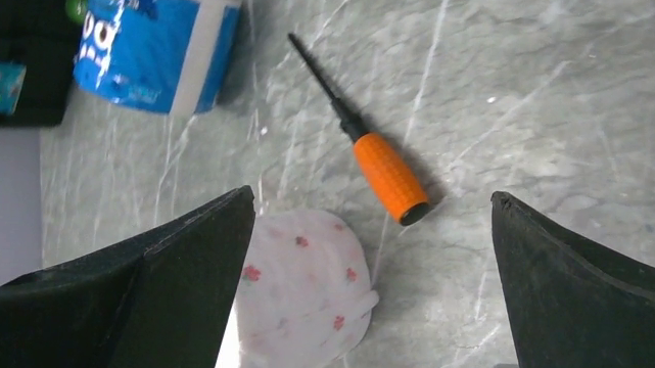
Measured from the fingertips, the white roll seen at 297,292 is 5.3 inches away.
Measured from the fingertips, the orange-handled screwdriver seen at 374,155 is 5.4 inches away.
